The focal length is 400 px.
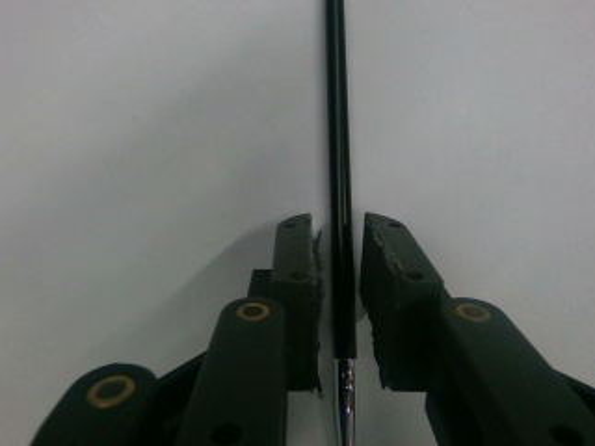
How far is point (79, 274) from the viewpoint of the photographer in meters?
0.115

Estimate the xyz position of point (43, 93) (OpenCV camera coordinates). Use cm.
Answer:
(-7.9, -4.0, 12.4)

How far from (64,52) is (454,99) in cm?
12.2

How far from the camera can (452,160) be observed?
0.117 metres

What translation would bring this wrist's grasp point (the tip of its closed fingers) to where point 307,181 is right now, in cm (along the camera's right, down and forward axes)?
(-0.9, -1.9, 0.5)

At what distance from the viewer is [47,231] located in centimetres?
11.8

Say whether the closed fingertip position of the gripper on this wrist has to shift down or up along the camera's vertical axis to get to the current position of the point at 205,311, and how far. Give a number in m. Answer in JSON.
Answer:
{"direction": "down", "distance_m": 0.018}

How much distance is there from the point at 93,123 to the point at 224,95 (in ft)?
0.133

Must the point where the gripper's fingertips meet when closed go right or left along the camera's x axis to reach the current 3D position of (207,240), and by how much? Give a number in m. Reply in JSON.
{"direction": "left", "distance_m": 0.038}

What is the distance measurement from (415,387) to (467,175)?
6.6 centimetres

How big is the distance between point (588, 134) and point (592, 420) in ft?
0.326

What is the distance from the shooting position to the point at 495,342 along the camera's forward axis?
0.061m

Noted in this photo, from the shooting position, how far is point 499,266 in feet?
0.367

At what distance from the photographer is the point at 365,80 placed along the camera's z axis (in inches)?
4.78

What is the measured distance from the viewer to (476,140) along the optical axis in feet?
0.386

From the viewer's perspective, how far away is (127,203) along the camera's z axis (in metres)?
0.118

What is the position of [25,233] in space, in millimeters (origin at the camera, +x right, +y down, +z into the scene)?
(-80, 3, 118)

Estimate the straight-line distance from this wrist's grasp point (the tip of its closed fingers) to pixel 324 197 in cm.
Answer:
1.5

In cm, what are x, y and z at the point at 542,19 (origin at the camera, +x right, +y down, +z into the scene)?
(7.6, -6.3, 12.3)

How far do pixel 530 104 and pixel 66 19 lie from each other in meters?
0.147

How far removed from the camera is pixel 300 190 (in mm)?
117

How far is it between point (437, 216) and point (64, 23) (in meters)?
0.131
